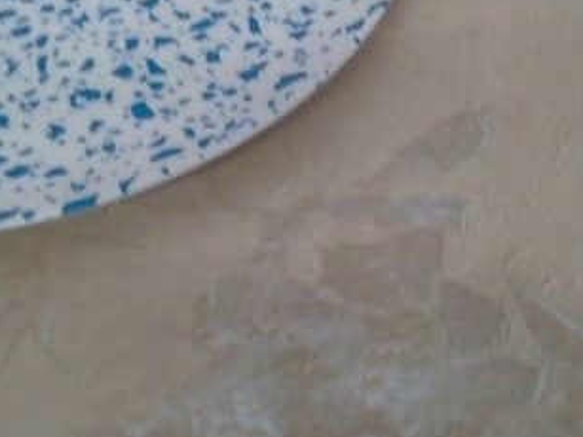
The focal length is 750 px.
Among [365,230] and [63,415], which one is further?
[365,230]

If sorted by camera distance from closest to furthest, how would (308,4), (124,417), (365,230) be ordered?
(124,417), (365,230), (308,4)

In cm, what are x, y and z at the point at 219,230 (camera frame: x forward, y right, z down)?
(17.9, -1.7, 0.3)

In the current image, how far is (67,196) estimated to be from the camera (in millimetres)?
169

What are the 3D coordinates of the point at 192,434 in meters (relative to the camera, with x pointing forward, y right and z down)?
(0.152, -0.020, 0.043)

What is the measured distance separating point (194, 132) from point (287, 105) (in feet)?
0.078

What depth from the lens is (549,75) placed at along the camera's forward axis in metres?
0.203

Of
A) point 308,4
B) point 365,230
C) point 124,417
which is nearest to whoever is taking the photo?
point 124,417

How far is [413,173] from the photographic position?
0.186 meters

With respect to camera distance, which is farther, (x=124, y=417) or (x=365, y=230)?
(x=365, y=230)

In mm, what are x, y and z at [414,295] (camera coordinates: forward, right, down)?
(169, 27, 17)

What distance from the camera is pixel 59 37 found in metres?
0.209

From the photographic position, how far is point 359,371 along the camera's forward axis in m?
0.159

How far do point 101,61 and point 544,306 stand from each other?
0.130 metres

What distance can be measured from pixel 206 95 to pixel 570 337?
104mm

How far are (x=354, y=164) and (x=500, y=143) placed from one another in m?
0.038

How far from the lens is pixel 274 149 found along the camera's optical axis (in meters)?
0.191

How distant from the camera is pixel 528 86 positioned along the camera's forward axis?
0.201 metres

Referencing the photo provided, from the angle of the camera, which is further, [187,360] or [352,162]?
[352,162]

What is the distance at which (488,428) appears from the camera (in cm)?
15.2

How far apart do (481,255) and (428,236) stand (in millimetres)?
13

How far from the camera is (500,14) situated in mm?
216

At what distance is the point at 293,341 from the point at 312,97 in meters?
0.070
